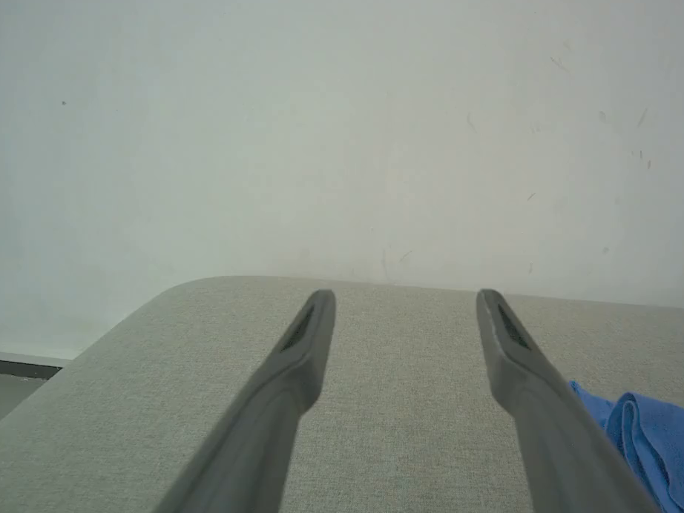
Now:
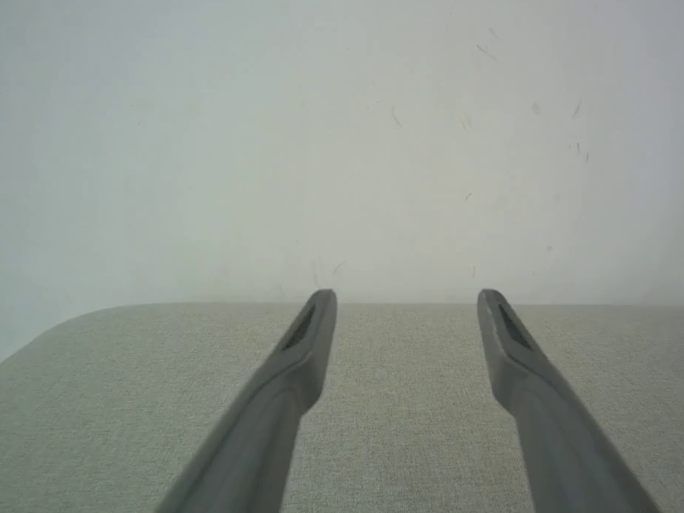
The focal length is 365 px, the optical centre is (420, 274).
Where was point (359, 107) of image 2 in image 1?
[439, 111]
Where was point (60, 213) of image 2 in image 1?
[173, 194]
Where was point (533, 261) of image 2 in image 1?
[588, 261]
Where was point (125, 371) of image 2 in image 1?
[246, 323]
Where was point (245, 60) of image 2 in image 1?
[344, 67]
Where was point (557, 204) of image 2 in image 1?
[616, 208]
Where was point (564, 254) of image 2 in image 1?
[620, 257]
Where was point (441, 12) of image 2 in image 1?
[520, 27]
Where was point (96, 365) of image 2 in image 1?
[220, 318]
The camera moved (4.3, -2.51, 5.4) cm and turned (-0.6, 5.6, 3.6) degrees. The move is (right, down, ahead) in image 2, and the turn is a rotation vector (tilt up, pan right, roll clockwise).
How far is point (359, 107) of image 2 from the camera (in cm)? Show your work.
In image 1: (439, 111)
Lens distortion: small
With the camera's turn undone = (439, 111) rotated by (0.6, -5.6, -3.6) degrees = (393, 106)
Disparity in x = 393 - 359 = 34 px
Pixels from centre = 393 - 420 = -27 px
Depth = (focal length * move right - pixels from centre * move ahead) / disparity = (365 * 4.3 - (-27) * 5.4) / 34 = (1569.5 - (-145.8)) / 34 = 1715.3 / 34 = 50.4 cm
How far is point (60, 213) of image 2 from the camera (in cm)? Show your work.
In image 1: (173, 194)
Lens distortion: too large to triangulate
Depth ≈ 51.6 cm
